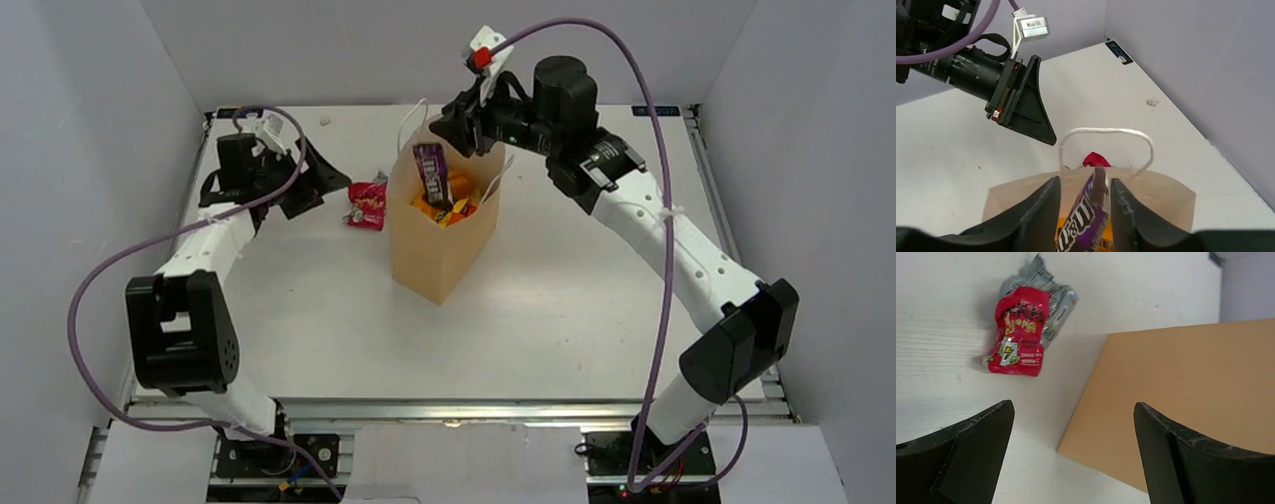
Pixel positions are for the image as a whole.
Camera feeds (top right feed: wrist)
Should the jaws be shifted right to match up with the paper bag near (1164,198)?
yep

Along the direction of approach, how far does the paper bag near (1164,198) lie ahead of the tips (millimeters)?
69 mm

